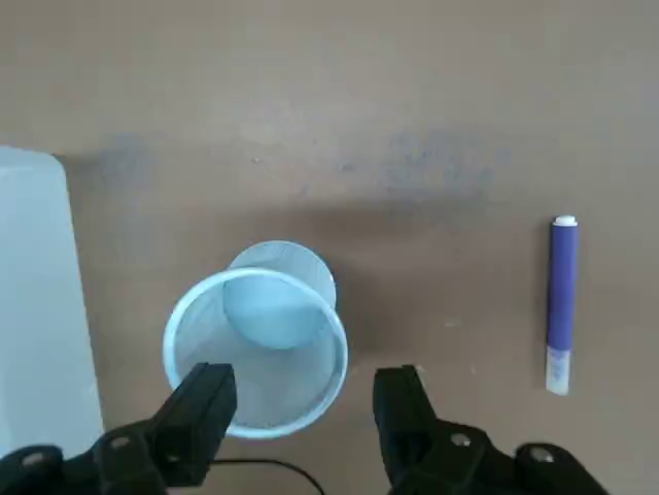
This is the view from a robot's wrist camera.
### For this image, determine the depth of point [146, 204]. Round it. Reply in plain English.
About 27 centimeters from the camera.

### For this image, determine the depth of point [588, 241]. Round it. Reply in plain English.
About 28 centimeters from the camera.

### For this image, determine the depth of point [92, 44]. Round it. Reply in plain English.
About 25 centimeters from the camera.

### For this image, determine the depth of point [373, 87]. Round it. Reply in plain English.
About 26 centimeters from the camera.

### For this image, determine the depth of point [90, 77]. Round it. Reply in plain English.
About 26 centimeters from the camera.

